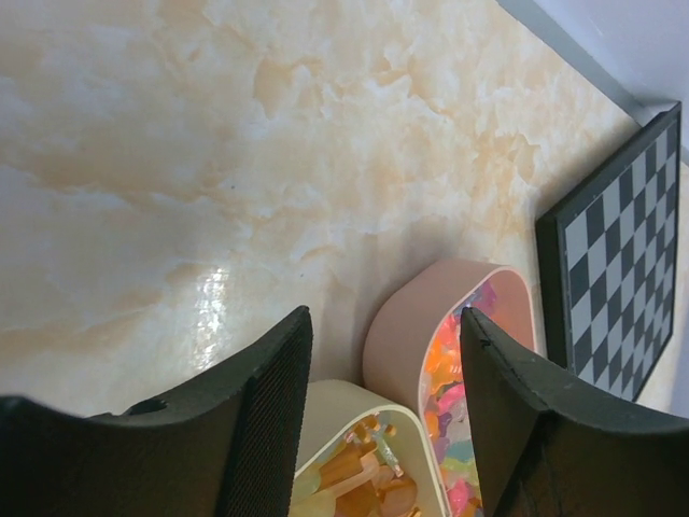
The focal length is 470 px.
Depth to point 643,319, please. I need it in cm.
roughly 49.2 centimeters
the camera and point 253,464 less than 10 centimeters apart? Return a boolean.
true
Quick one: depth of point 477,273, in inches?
roughly 8.8 inches
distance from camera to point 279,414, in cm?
roughly 10.1 centimeters
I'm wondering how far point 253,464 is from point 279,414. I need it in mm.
roughly 18 millimeters
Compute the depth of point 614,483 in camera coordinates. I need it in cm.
roughly 5.0 centimeters
